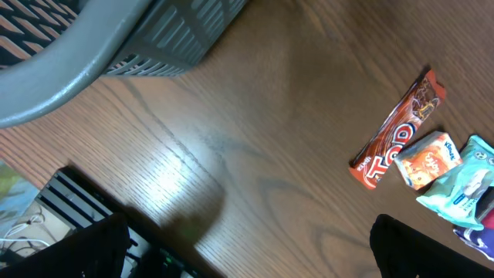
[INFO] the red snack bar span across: 4 centimetres
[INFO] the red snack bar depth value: 33 centimetres
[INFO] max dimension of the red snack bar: 17 centimetres
